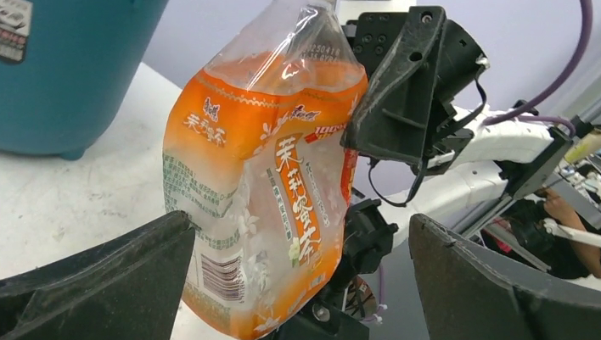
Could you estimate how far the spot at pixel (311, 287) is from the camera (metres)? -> 0.207 m.
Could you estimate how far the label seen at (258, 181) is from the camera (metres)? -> 0.147 m.
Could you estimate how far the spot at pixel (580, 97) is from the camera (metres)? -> 0.677 m.
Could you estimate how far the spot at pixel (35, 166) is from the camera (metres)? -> 0.457 m.
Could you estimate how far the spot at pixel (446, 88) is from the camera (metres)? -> 0.309 m.
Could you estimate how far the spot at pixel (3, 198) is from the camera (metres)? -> 0.406 m.
